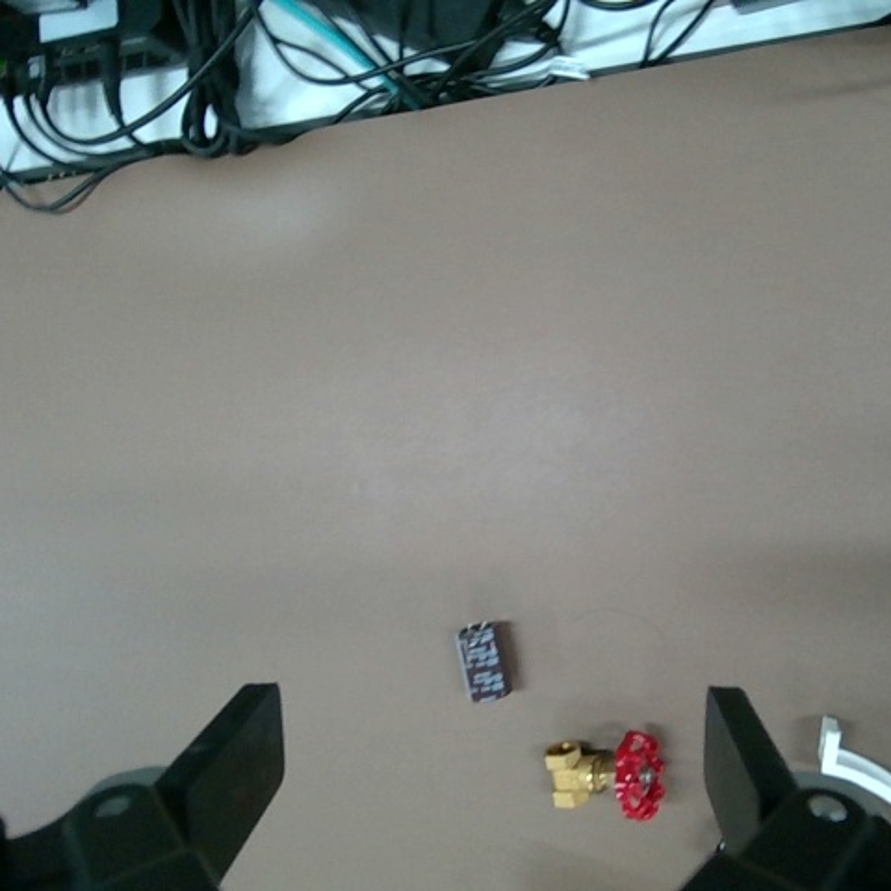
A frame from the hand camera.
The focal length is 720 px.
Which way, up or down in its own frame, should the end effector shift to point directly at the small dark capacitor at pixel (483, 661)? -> down
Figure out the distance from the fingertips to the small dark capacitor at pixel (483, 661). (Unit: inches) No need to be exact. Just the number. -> 12
